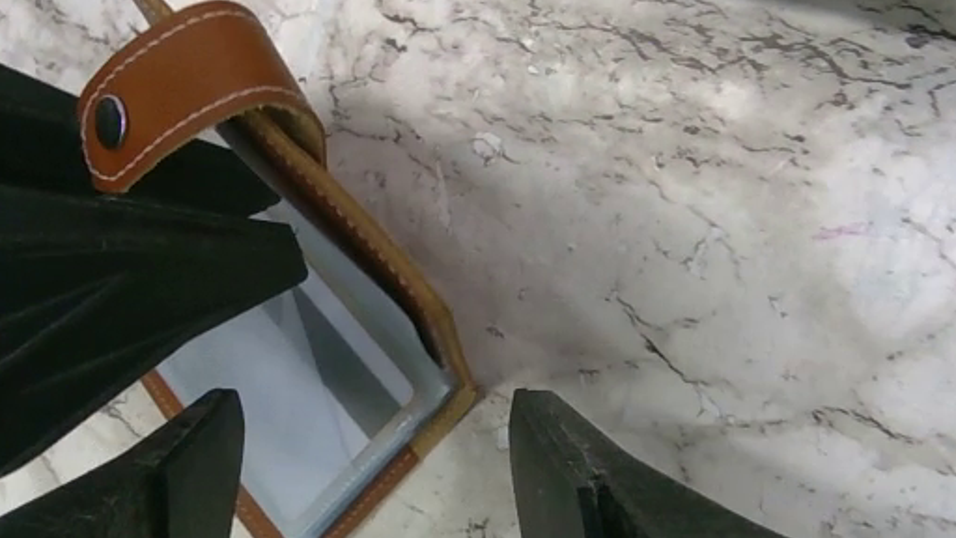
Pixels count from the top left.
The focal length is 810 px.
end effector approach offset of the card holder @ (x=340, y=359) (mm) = 36
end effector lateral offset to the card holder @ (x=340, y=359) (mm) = 11 to the left
